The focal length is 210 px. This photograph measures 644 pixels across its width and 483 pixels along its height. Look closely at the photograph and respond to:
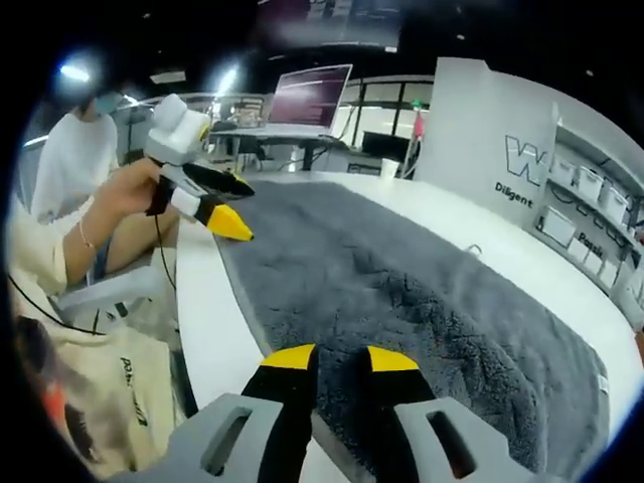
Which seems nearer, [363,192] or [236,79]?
[363,192]

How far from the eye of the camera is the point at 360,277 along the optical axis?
0.630 ft

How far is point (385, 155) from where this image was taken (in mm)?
3119

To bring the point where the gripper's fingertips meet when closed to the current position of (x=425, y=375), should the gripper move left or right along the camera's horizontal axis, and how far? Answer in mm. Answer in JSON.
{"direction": "right", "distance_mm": 46}

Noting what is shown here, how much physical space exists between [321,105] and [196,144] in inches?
18.80

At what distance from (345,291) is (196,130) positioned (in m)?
0.240

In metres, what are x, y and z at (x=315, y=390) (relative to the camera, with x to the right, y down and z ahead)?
(-0.009, 0.073, 0.092)

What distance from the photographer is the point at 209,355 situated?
0.102 meters

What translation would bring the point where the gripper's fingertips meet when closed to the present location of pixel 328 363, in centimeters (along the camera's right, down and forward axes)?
(-1.3, 1.1, -1.6)

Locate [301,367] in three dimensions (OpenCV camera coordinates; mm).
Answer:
(-14, 52, 84)

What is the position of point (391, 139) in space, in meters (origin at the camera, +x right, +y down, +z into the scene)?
(0.985, -1.822, 3.085)

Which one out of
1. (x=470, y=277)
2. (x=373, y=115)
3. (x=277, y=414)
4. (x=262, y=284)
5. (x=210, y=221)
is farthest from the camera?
(x=373, y=115)

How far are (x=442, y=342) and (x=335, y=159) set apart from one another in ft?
7.634

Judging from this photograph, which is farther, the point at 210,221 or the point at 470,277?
the point at 470,277

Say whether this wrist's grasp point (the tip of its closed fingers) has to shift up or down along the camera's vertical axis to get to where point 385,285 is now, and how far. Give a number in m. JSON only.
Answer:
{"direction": "up", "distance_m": 0.024}

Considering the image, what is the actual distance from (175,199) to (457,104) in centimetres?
302.9

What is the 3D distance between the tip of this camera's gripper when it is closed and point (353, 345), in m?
0.006

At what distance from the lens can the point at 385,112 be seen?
132.94 inches

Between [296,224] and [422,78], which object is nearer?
[296,224]

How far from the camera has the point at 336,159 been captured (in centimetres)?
219.9

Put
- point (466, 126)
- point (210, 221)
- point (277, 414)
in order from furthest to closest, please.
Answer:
point (466, 126)
point (210, 221)
point (277, 414)

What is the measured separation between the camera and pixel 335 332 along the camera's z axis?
5.27 inches

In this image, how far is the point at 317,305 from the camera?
15.4 centimetres

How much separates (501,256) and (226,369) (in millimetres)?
468

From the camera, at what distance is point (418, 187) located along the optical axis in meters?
0.830

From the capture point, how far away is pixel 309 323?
13.8cm

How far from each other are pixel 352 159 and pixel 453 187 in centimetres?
133.4
